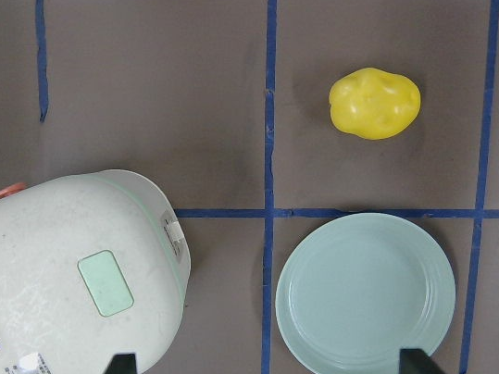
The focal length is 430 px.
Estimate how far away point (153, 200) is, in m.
0.392
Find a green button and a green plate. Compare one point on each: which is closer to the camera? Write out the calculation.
Green button: at (103, 276), depth ≈ 30.1 cm
Green plate: at (366, 290), depth ≈ 49.7 cm
Compare the depths: 30.1 < 49.7
Closer: green button
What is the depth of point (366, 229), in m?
0.478
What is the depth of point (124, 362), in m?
0.138
